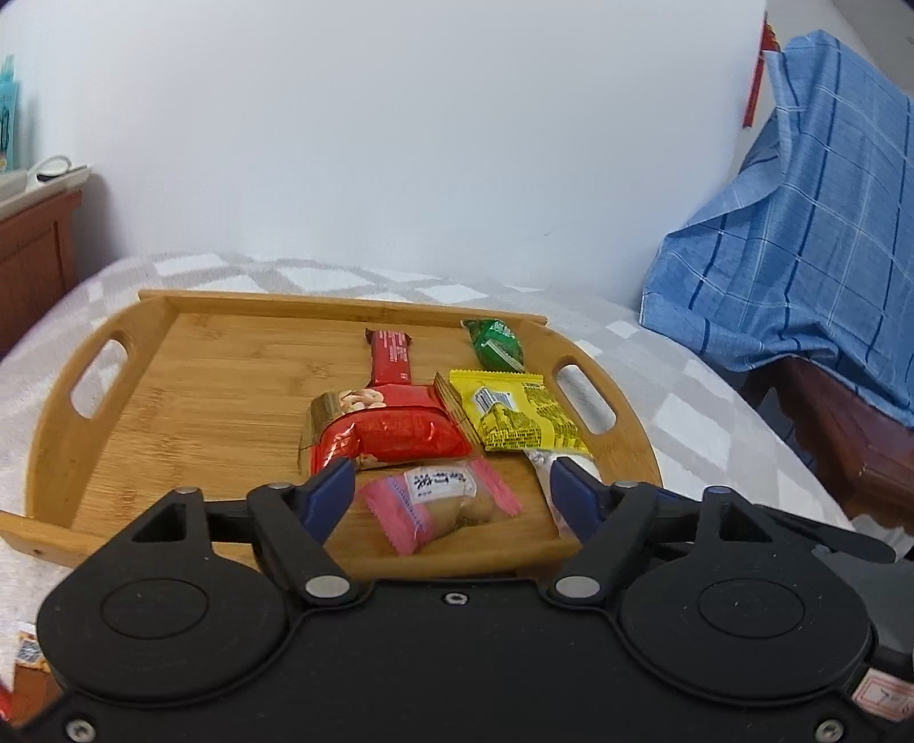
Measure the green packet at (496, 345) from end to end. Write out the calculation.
Actual size: about 4.6 cm
Edge pixels: (483, 318), (509, 371)
Apparent size = sqrt((509 - 483)^2 + (371 - 318)^2) = 59 px
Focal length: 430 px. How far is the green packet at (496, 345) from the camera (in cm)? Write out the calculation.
Depth = focal length * actual size / apparent size = 430 * 4.6 / 59 = 33.5 cm
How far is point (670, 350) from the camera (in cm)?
53.0
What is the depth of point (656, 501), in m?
0.088
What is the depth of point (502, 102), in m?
0.502
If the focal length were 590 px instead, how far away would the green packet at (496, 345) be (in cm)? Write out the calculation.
Depth = focal length * actual size / apparent size = 590 * 4.6 / 59 = 46.0 cm
